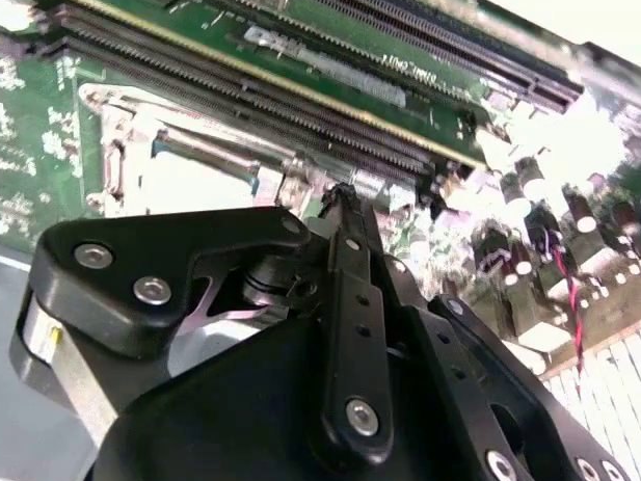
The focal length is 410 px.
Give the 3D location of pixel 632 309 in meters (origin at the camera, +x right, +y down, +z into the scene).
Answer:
(0.114, 0.025, 0.149)

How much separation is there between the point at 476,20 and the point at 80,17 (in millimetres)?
121

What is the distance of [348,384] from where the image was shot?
0.07 m

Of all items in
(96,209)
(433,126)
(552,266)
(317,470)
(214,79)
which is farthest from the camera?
(96,209)

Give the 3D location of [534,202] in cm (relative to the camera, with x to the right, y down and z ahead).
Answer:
(8.2, -1.5, 15.7)

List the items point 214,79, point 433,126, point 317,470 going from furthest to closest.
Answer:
point 214,79 > point 433,126 > point 317,470

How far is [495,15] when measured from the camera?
0.377 ft

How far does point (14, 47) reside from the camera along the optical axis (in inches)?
4.81

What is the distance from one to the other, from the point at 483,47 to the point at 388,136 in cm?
4.1

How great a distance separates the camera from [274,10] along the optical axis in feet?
0.40

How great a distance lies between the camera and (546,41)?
0.12m

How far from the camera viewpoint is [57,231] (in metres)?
0.07

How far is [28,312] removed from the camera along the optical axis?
76 millimetres

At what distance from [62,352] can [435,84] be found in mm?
124

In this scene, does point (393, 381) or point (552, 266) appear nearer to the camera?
point (393, 381)

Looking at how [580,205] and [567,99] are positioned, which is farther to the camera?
[580,205]

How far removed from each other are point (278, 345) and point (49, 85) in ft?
0.46

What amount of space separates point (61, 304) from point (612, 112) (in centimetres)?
15.9

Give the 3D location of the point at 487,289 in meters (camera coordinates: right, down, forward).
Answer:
(0.080, 0.023, 0.196)

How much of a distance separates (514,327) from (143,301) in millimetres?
163

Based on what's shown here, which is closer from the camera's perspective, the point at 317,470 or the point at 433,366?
the point at 317,470

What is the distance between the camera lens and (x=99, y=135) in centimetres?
16.4

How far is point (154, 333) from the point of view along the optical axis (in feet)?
0.23
